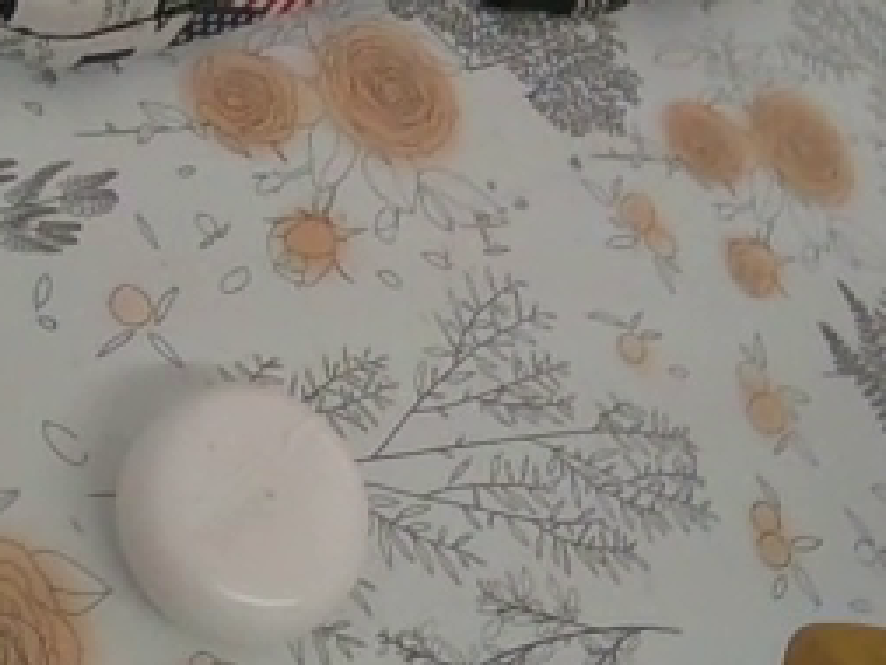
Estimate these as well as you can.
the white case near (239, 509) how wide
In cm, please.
4.9
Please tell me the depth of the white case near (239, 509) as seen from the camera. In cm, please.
25.2
